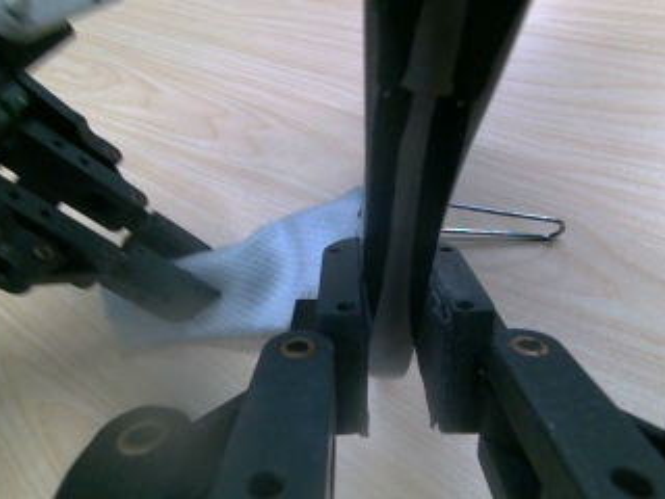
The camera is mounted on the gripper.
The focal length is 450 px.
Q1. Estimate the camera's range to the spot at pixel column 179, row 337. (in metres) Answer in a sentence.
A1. From the lens, the spot at pixel column 179, row 337 is about 0.20 m away.

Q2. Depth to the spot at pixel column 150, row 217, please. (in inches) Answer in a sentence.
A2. Along the camera's viewing axis, the spot at pixel column 150, row 217 is 8 in out.

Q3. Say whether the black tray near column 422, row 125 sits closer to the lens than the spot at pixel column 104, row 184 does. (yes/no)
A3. Yes.

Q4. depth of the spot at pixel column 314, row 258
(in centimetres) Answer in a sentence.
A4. The range from the camera to the spot at pixel column 314, row 258 is 20 cm.

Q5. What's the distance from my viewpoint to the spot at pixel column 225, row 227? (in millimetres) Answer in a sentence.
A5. The range from the camera to the spot at pixel column 225, row 227 is 243 mm.

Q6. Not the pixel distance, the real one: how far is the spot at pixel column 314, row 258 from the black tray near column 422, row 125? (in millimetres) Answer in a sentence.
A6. Measured in 3D, the distance from the spot at pixel column 314, row 258 to the black tray near column 422, row 125 is 139 mm.

